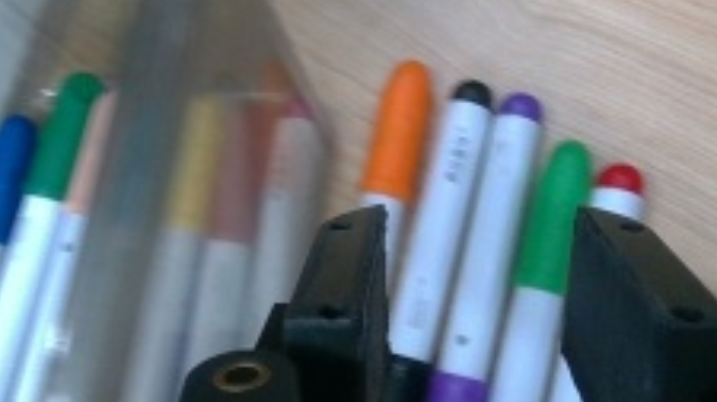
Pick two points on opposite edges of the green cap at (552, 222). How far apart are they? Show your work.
Actual span ≈ 4.6 cm
Edges: (537, 290), (572, 140)
Span in pixels = sqrt((572 - 537)^2 + (290 - 140)^2) = 154 px
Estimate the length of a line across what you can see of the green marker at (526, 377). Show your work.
Actual span ≈ 1.4 cm
Edges: (496, 371), (546, 381)
Span in pixels = sqrt((546 - 496)^2 + (381 - 371)^2) = 51 px
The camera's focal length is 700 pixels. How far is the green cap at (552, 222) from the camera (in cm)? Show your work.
Depth = focal length * actual span / span in pixels = 700 * 4.6 / 154 = 20.9 cm
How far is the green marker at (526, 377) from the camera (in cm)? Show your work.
Depth = focal length * actual span / span in pixels = 700 * 1.4 / 51 = 19.2 cm
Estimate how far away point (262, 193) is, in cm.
22.1
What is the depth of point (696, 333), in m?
0.07
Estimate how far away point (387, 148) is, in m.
0.22
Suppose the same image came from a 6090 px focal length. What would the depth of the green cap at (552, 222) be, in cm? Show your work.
Depth = focal length * actual span / span in pixels = 6090 * 4.6 / 154 = 181.9 cm
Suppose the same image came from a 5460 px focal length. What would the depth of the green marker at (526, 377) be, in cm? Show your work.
Depth = focal length * actual span / span in pixels = 5460 * 1.4 / 51 = 149.9 cm
